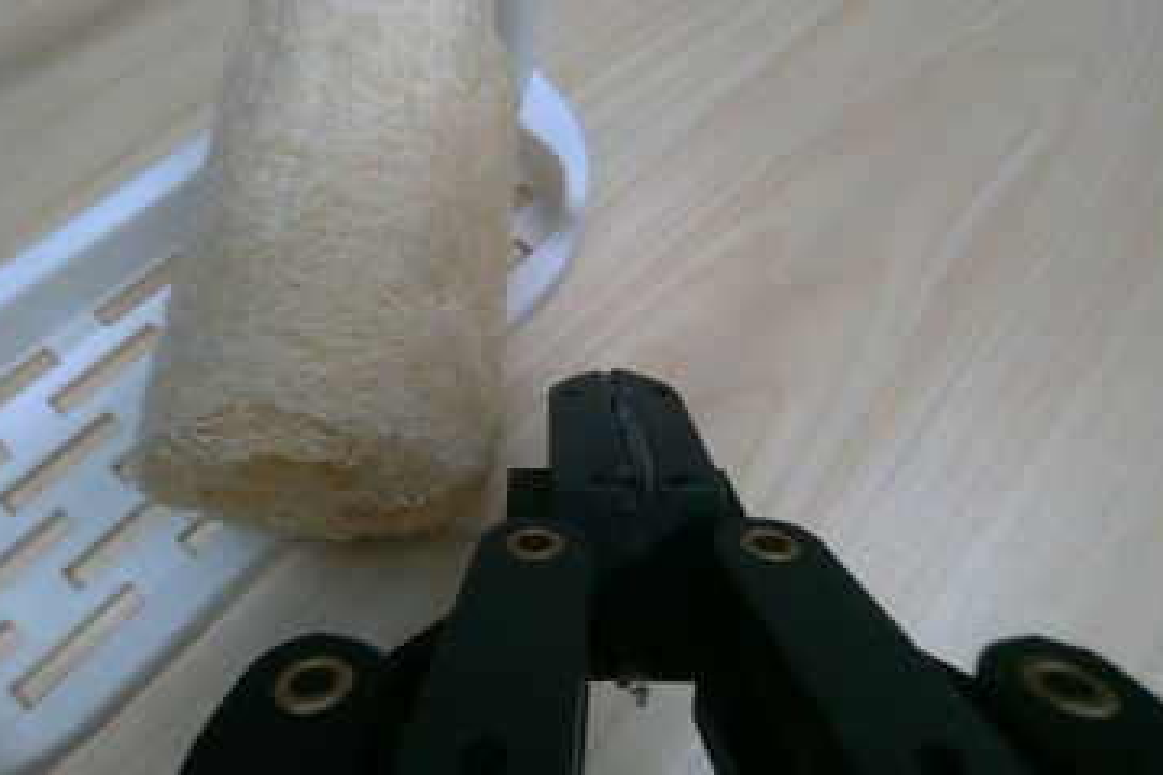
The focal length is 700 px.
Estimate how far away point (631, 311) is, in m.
0.147
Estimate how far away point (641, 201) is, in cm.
15.7
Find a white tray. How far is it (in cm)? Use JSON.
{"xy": [40, 579], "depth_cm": 11.4}
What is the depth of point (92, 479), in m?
0.121
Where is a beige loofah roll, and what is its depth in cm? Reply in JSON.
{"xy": [321, 411], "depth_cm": 8.1}
